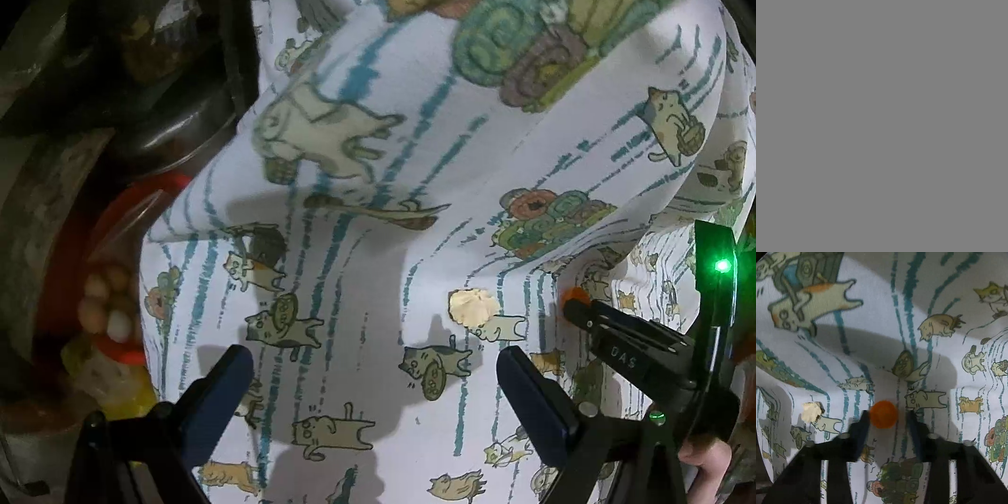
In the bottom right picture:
**Question:** The orange ball-shaped scrap near (884,415) to the cream crumpled scrap near (811,412), how far?
**Answer:** The distance separating the orange ball-shaped scrap near (884,415) and the cream crumpled scrap near (811,412) is roughly 11.0 cm.

**Question:** What is the depth separation between the surface at (946,333) and the orange ball-shaped scrap near (884,415), the farther of the two?
**Answer:** Compared with the surface at (946,333), the orange ball-shaped scrap near (884,415) is farther from the lens by 3.9 cm.

**Question:** Depth reading at the cream crumpled scrap near (811,412)?
**Answer:** Measured from the camera, the cream crumpled scrap near (811,412) is 14.9 cm away.

**Question:** which of the surface at (918,370) and the surface at (842,449) does the camera see from farther away
**Answer:** For the surface at (918,370) versus the surface at (842,449), the deeper object is the surface at (918,370).

**Question:** What is the depth value of the surface at (906,322)?
**Answer:** Measured from the camera, the surface at (906,322) is 6.6 cm away.

**Question:** Depth of the surface at (823,329) from the viewer?
**Answer:** The surface at (823,329) has a depth from the camera of 4.5 cm.

